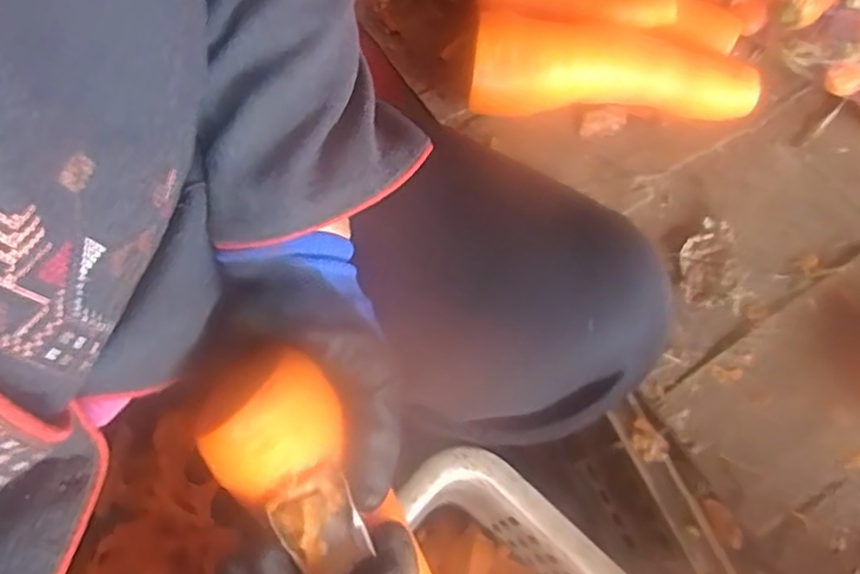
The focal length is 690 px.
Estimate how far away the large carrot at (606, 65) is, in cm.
52.6
